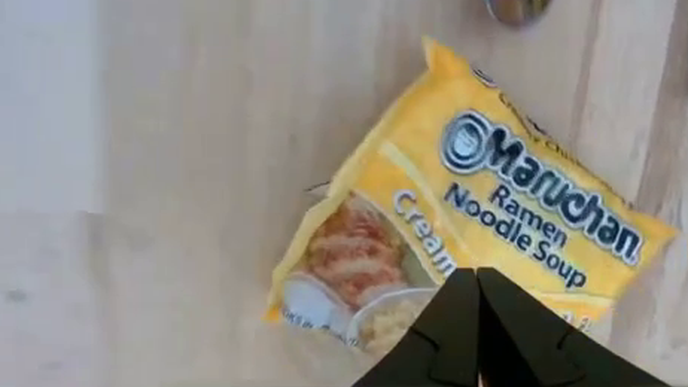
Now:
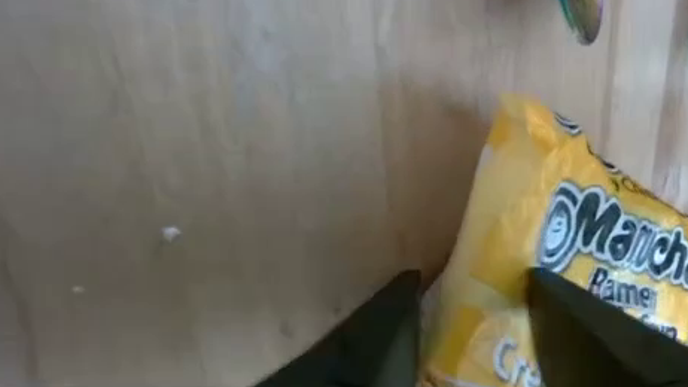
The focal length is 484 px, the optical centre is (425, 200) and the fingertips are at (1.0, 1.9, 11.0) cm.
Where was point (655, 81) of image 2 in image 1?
[640, 111]
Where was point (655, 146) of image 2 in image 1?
[646, 175]
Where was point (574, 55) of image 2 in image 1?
[539, 61]
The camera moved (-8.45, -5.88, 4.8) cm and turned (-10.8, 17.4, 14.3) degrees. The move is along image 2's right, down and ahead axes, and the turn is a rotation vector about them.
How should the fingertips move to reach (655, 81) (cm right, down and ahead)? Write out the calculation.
Same point in image 1: (640, 111)
Lens distortion: small
Without the rotation = (640, 111) rotated by (10.8, -17.4, -14.3) degrees = (451, -9)
Disparity in x = 451 - 655 = -204 px
Pixels from centre = 451 - 425 = 26 px
Depth = (focal length × move right - pixels from centre × move ahead) / disparity = (484 × (-8.45) - 26 × 4.8) / (-204) = (-4089.8 - 124.8) / (-204) = -4214.6 / (-204) = 20.7 cm
Right of the camera ≈ 10.0 cm
Down from the camera ≈ -5.1 cm
Offset = (right, down, depth) - fingertips = (10.0, -5.1, 20.7) - (1.0, 1.9, 11.0) = (9.0, -7.0, 9.7) cm
If I closed now, would that point be between the fingertips? no
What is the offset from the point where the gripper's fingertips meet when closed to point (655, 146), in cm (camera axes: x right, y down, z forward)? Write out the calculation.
Same point in image 1: (646, 175)
Lens distortion: small
Without the rotation = (646, 175) rotated by (10.8, -17.4, -14.3) degrees = (468, 53)
Disparity in x = 468 - 655 = -187 px
Pixels from centre = 468 - 425 = 43 px
Depth = (focal length × move right - pixels from centre × move ahead) / disparity = (484 × (-8.45) - 43 × 4.8) / (-187) = (-4089.8 - 206.4) / (-187) = -4296.2 / (-187) = 23.0 cm
Right of the camera = (x - centre x) × depth / focal length = (655 - 425) × 23.0 / 484 = 10.9 cm
Down from the camera = (y - centre y) × depth / focal length = (146 - 200) × 23.0 / 484 = -2.6 cm
Offset = (right, down, depth) - fingertips = (10.9, -2.6, 23.0) - (1.0, 1.9, 11.0) = (9.9, -4.5, 12.0) cm
If I closed now, would that point be between the fingertips? no
